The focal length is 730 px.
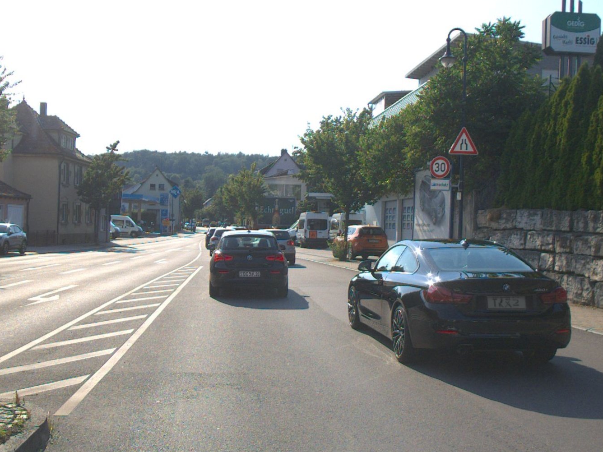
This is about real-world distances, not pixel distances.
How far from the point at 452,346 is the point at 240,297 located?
29.8ft

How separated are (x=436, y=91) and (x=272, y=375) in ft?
52.0

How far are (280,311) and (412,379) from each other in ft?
19.8

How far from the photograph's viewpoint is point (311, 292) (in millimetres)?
17538

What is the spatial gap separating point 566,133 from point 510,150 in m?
2.85

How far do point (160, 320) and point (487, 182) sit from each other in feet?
40.8

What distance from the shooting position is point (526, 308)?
7.66 meters

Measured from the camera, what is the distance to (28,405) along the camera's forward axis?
559 cm

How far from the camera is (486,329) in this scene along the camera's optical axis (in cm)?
752

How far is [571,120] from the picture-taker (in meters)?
17.2

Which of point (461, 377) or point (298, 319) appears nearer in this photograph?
point (461, 377)

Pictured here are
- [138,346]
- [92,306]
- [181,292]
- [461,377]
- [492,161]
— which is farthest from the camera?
[492,161]

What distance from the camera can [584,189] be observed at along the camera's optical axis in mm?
16297

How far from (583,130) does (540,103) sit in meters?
4.61

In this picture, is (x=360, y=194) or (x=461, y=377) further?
(x=360, y=194)

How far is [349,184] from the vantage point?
3397 centimetres

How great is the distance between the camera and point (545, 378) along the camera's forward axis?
7.78m

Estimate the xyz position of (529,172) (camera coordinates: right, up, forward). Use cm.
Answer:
(579, 129, 1897)

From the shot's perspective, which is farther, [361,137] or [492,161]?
[361,137]

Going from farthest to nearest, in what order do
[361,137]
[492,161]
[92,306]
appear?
[361,137]
[492,161]
[92,306]

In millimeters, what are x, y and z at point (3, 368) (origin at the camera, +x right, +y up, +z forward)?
(-3297, -1510, 7893)

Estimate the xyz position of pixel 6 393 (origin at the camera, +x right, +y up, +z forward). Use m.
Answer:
(-2.74, -1.48, 6.61)

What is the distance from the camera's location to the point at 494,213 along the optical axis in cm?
2003
